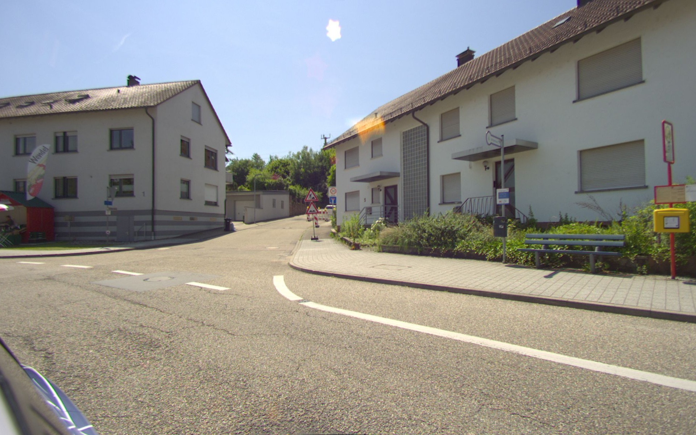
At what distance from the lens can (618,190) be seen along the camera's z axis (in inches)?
401

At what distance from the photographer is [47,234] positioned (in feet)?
71.0

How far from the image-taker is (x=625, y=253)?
25.3 ft

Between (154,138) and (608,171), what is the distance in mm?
22097

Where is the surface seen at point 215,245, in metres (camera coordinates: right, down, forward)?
(-6.91, 1.55, 19.64)

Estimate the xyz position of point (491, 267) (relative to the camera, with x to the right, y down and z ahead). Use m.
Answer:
(3.78, 1.27, 9.21)

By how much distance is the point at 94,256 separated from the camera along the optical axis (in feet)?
51.6

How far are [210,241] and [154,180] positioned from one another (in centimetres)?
477

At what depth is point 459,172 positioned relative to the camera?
15.4 m

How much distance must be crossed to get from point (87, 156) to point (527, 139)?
24.2 metres

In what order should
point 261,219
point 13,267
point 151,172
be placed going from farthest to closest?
point 261,219
point 151,172
point 13,267

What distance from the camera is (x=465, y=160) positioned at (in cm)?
1501

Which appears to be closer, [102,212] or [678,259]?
[678,259]

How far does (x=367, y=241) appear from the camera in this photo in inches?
649

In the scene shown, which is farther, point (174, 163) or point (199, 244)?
point (174, 163)

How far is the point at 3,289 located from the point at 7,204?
1730 cm

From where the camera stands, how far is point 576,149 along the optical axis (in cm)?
1122

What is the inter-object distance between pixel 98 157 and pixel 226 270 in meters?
17.1

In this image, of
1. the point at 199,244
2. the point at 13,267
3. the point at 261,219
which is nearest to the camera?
the point at 13,267

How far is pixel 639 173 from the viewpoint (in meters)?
9.93

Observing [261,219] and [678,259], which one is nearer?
[678,259]

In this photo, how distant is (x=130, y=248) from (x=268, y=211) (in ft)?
72.2

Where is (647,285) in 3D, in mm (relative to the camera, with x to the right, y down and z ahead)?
(5404, 1188, 6405)
